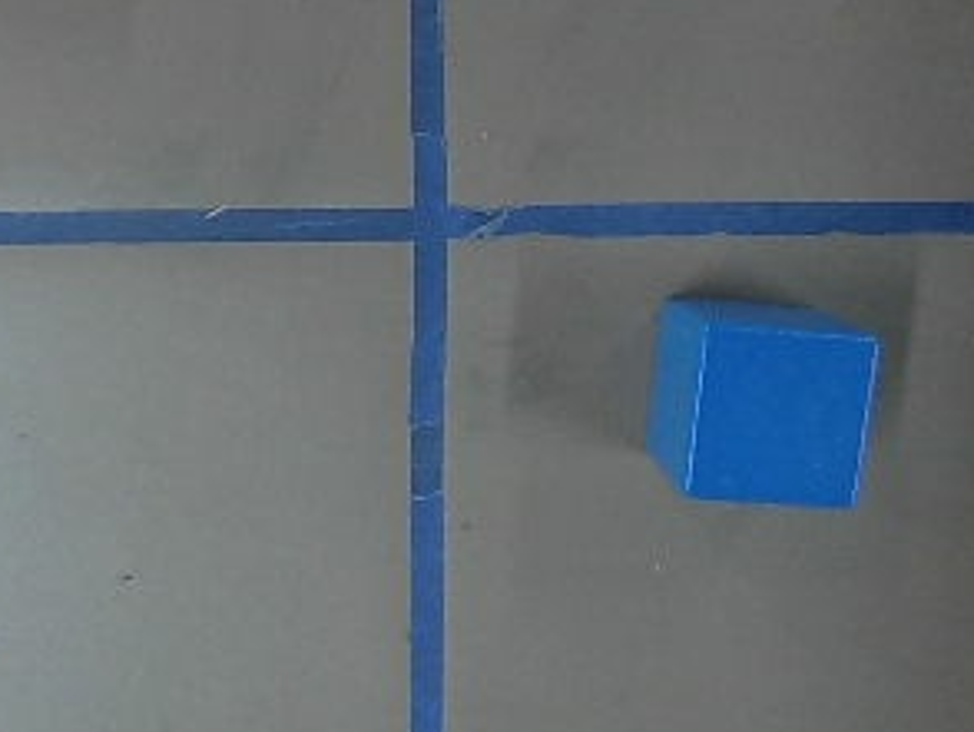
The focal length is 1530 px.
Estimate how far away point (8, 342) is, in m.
0.465
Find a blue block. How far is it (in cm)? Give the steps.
Location: (766, 389)
Edges: (657, 393), (871, 417)
Size in the image = √((871 − 657)² + (417 − 393)²) = 215 px
Real size ≈ 6.0 cm
Depth = focal length × real size / size in the image = 1530 × 6.0 / 215 = 42.7 cm
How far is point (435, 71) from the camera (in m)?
0.453
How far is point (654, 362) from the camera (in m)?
0.467
